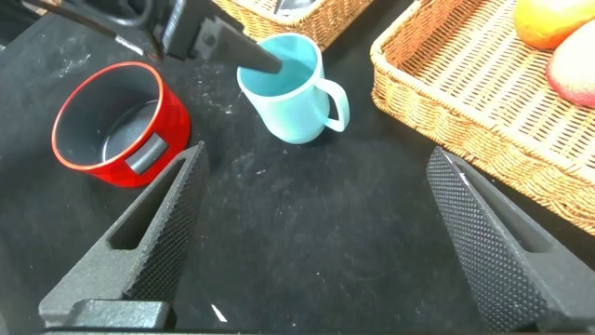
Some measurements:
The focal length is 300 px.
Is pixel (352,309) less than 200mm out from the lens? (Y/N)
N
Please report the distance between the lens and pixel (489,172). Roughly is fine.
280mm
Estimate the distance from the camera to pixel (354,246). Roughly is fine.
287mm
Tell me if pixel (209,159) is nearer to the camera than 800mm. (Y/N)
Y
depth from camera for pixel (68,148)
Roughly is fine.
357mm
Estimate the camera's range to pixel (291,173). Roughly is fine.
334mm
